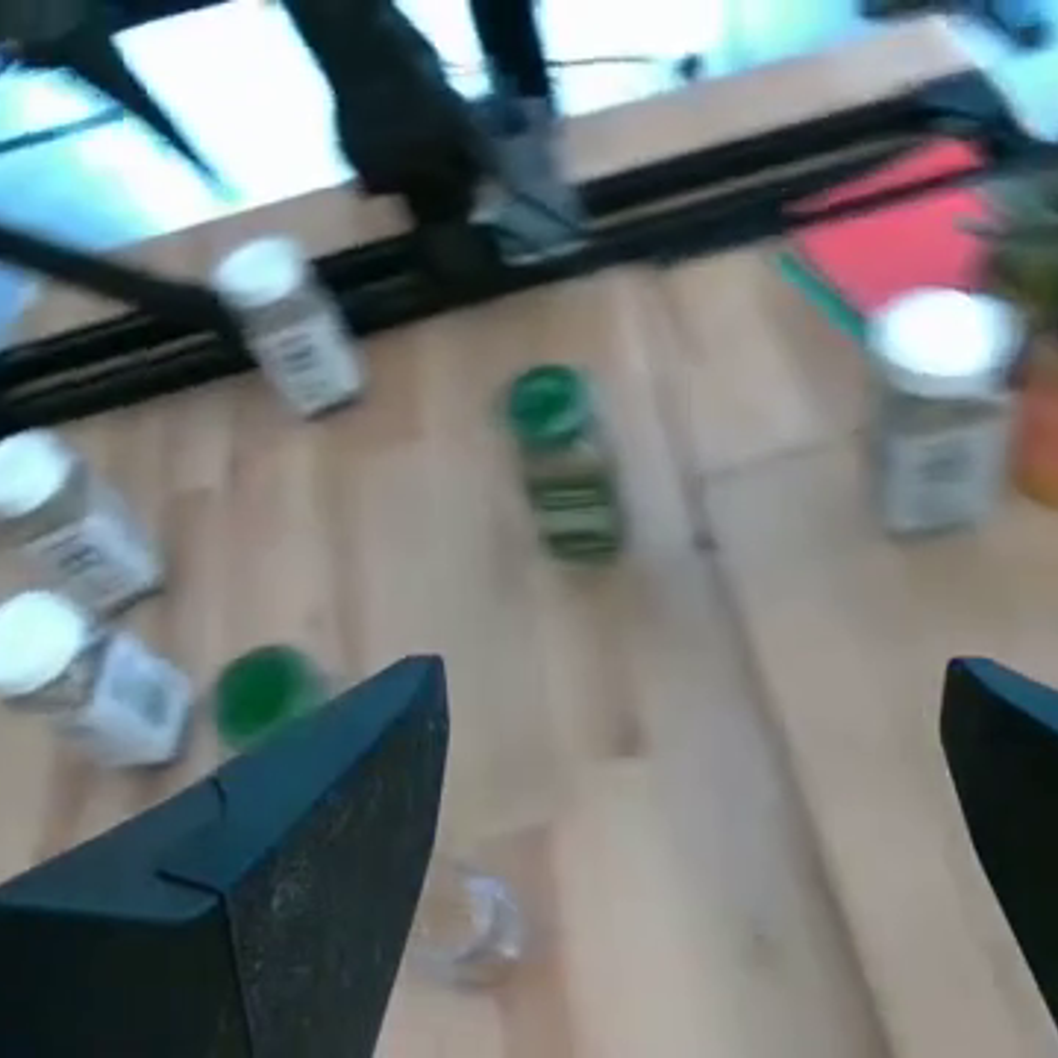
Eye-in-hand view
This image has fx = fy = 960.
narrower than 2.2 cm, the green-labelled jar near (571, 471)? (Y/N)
N
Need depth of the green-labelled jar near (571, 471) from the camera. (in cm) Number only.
44.1
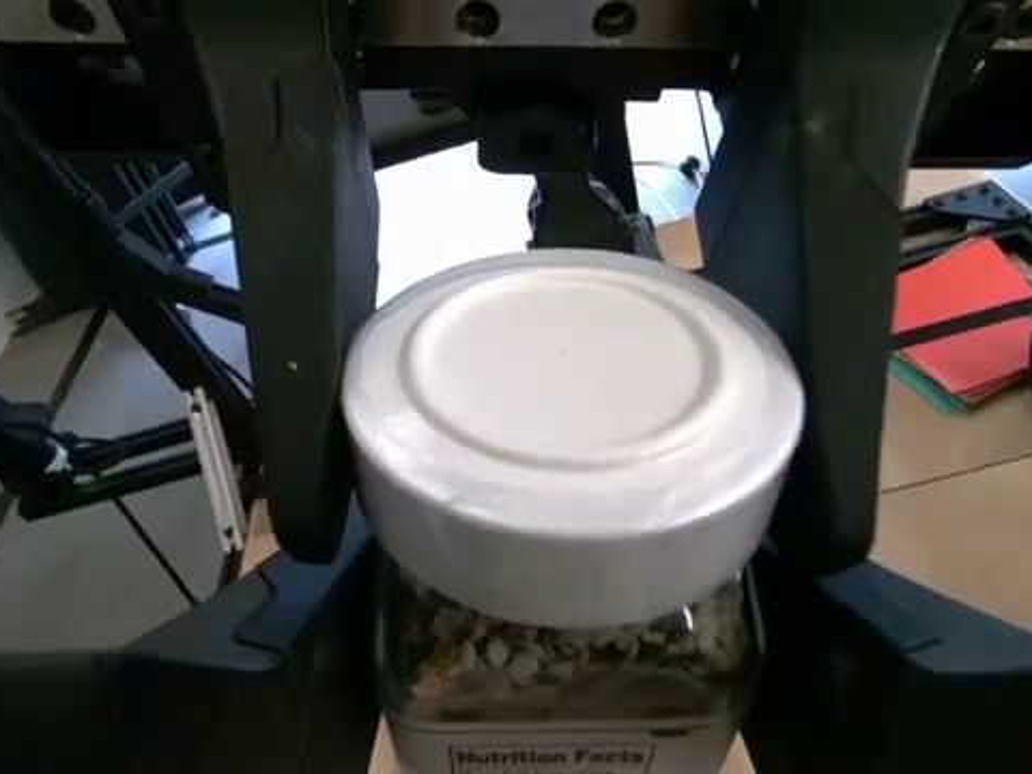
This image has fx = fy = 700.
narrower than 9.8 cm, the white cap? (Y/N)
Y
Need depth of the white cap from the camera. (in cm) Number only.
6.6
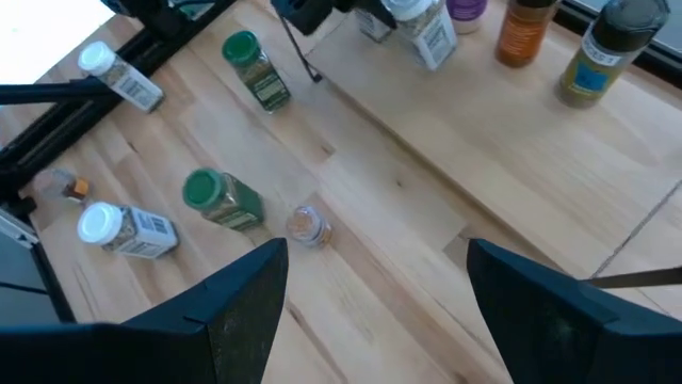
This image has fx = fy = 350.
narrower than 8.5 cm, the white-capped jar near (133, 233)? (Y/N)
Y
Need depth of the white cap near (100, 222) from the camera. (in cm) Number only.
36.7
